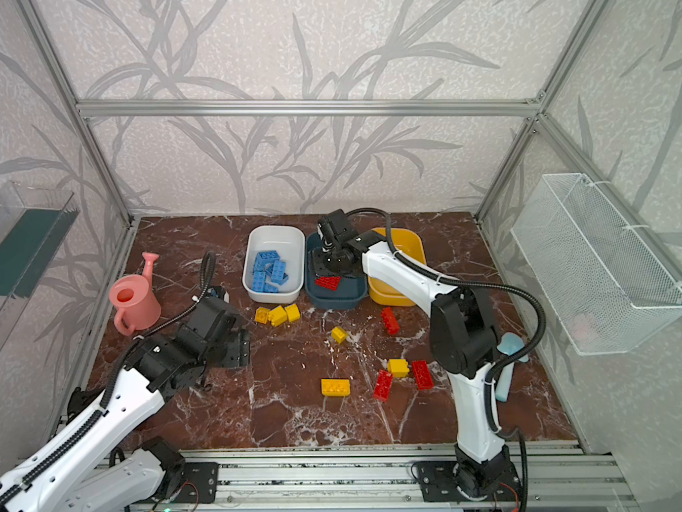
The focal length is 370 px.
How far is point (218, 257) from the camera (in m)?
1.126
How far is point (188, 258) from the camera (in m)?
1.124
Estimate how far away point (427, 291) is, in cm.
58.2
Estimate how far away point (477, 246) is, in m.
1.159
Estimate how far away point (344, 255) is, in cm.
72.6
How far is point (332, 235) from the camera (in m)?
0.794
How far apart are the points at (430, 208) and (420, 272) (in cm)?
72.6
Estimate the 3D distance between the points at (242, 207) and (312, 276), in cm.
45.6
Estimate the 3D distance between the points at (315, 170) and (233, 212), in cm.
31.2
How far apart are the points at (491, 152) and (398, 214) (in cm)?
32.2
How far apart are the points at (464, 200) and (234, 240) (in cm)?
76.6
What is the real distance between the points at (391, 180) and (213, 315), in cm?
82.4
